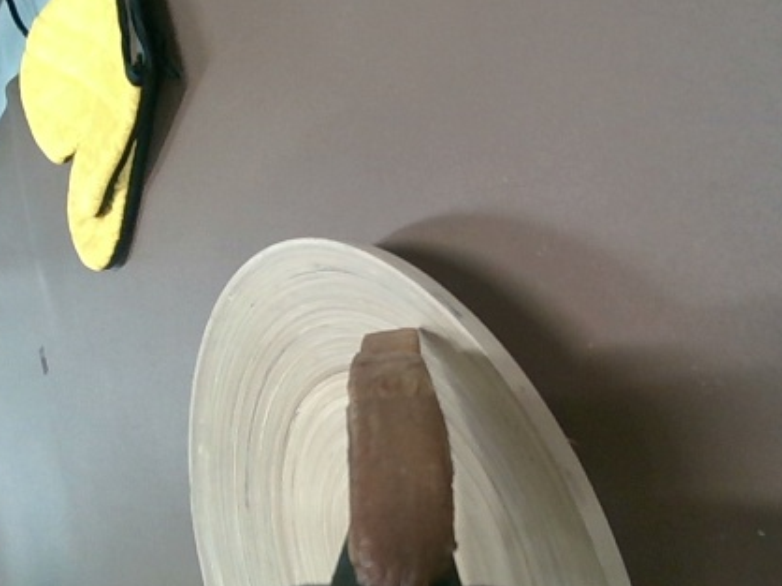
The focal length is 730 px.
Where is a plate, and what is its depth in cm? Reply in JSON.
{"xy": [304, 410], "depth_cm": 35.8}
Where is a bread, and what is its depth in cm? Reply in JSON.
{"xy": [399, 467], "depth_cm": 14.7}
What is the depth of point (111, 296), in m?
0.614
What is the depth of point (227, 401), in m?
0.385
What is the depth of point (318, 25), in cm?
34.5
